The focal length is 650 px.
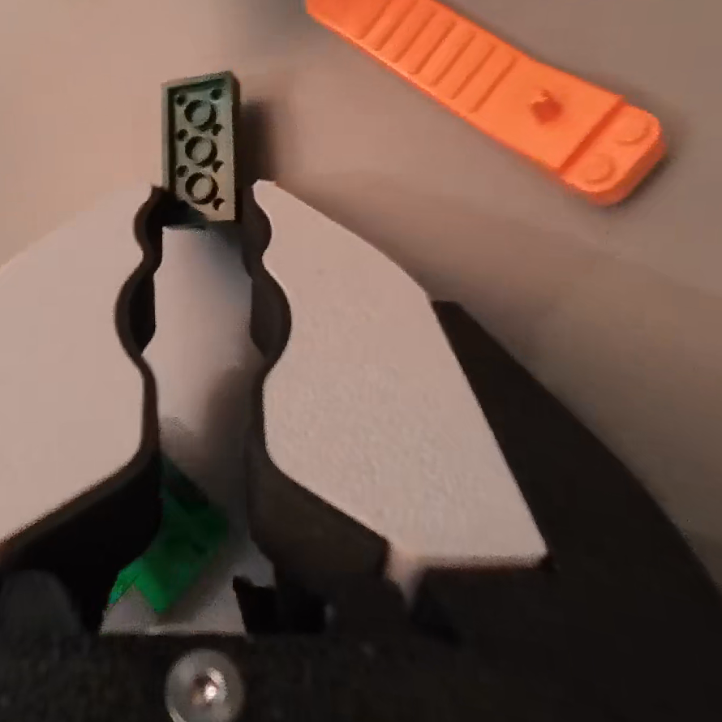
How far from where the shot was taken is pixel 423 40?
126 millimetres

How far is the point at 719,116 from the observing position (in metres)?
0.127

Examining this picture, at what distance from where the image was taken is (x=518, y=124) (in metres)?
0.123

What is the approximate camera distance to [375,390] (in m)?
0.086

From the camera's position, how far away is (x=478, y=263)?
136mm

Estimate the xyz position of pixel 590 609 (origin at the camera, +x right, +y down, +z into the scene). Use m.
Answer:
(0.019, 0.021, 0.071)

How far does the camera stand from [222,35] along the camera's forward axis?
138mm

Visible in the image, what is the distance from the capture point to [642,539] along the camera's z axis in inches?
3.08

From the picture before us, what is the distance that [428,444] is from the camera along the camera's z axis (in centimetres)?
8.1

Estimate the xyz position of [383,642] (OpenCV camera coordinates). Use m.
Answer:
(0.000, 0.022, 0.060)

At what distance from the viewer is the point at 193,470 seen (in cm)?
15.2
